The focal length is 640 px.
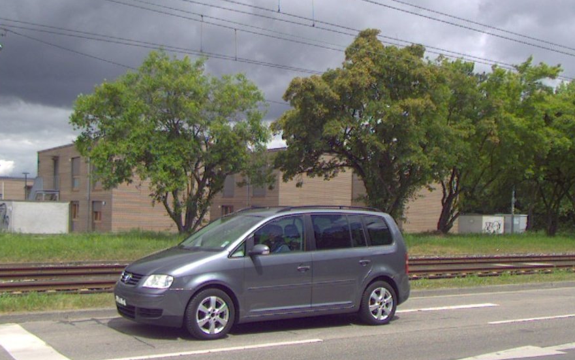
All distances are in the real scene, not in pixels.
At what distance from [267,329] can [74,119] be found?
55.9 ft

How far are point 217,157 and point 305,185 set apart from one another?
2204 centimetres

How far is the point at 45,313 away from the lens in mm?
8761

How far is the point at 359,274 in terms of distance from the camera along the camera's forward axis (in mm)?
9016

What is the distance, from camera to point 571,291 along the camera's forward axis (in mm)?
12822

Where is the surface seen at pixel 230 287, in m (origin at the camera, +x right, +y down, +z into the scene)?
(-0.72, 1.29, 7.92)

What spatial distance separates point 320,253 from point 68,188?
37.5 metres

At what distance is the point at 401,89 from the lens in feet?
91.1

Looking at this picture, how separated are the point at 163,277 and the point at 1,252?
11104mm

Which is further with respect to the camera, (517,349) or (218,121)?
(218,121)

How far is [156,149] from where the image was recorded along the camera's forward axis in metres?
22.3

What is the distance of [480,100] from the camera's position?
2936 cm

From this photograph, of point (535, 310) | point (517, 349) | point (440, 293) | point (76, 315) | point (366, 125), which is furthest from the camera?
point (366, 125)

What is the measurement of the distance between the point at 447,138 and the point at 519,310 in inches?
686

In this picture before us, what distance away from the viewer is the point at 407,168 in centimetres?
2741

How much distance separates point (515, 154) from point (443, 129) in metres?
5.67

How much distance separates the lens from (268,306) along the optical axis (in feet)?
27.4

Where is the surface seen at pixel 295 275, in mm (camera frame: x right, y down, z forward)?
(90, 1201, 8397)

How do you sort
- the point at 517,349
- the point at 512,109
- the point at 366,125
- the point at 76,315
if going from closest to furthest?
the point at 517,349
the point at 76,315
the point at 366,125
the point at 512,109

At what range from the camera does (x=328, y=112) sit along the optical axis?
25209 mm

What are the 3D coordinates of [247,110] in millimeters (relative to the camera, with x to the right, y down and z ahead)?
(-1524, -2455, 23906)

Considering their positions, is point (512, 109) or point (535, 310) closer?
point (535, 310)

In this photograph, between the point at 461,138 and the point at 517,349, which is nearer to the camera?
the point at 517,349
